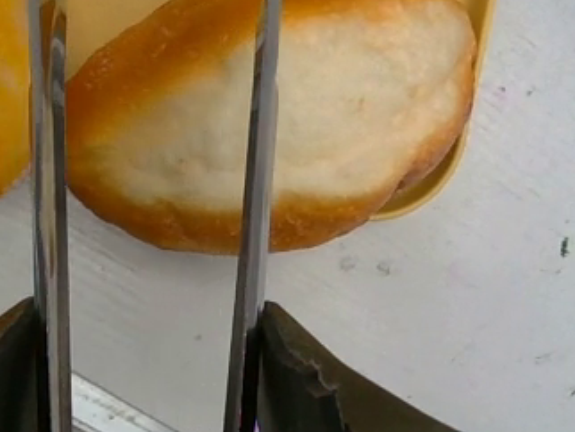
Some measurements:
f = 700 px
Tell me if the roll at (349, 106) is farther away than point (29, 227). no
Of point (441, 4) and point (552, 222), which has the smaller depth? point (441, 4)
what's the real distance point (552, 222) to point (279, 407)
(in centimeters) 21.9 cm
Depth reading at point (279, 407) in centimeters? 11.3 cm
Let me know the depth of point (558, 49). (in centimeters) 28.9 cm
